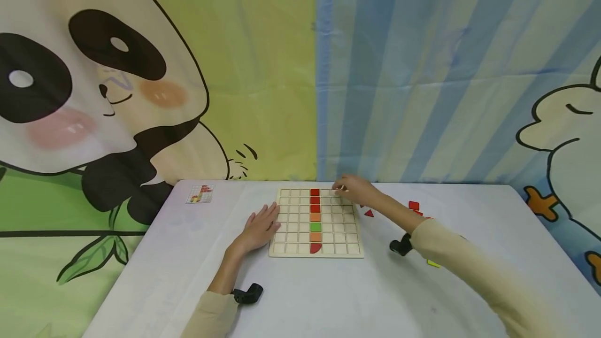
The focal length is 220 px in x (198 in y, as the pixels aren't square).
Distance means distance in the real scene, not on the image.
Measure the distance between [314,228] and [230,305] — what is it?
24.5cm

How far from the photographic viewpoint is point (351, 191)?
493 mm

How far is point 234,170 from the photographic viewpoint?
0.648m

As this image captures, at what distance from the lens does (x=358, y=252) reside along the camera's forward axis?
1.663ft

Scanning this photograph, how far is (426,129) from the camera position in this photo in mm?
511

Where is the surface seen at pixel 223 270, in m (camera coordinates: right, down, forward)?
(-0.153, 0.217, 0.424)

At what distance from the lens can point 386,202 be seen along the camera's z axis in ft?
1.483

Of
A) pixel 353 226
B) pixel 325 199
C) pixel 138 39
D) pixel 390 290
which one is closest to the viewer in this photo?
pixel 138 39

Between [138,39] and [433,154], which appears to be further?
[433,154]

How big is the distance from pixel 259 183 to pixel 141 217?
0.317m

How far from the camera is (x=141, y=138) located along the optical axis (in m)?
0.545

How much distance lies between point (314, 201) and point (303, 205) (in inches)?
1.31

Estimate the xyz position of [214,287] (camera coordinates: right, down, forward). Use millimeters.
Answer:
(-165, 243, 410)

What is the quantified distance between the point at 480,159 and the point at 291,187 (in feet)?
1.735

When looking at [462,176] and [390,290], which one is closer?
[390,290]

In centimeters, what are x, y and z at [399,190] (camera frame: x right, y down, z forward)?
(28.2, 6.7, 63.9)

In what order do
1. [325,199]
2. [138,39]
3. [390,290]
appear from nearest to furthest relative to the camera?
[138,39] < [390,290] < [325,199]

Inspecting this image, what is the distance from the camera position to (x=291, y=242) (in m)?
0.528

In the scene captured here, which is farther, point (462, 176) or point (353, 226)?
point (462, 176)

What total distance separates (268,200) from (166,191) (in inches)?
12.19

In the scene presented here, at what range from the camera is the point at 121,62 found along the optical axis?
0.430 metres

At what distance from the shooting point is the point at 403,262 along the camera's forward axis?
492 millimetres

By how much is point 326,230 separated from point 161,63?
1.723 feet
